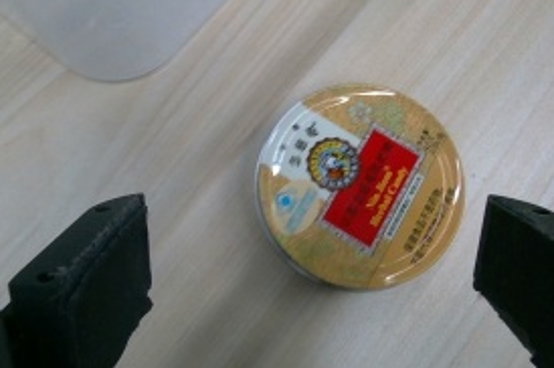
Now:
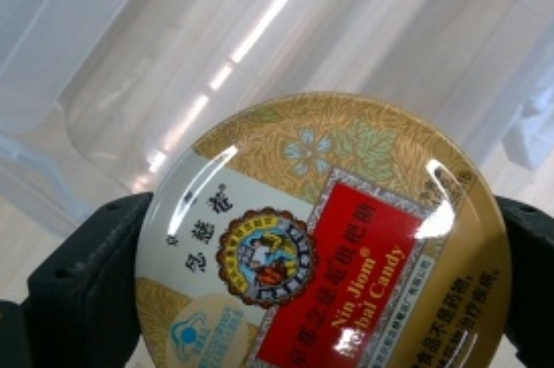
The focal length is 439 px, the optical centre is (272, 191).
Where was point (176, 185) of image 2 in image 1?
moved
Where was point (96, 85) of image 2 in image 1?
out of view
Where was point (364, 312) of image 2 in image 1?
moved
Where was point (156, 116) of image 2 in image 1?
out of view
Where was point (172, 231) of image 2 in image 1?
moved
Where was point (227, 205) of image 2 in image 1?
moved
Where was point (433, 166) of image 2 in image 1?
moved
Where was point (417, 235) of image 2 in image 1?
moved
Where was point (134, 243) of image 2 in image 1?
on the gripper
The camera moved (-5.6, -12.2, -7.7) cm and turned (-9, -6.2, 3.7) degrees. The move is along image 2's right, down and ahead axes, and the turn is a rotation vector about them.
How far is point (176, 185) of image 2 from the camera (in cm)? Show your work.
In image 1: it moved, so can't triangulate
Depth by eye ≈ 7.9 cm
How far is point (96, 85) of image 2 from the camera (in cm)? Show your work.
In image 1: out of view, so can't triangulate
Depth by eye ≈ 25.1 cm
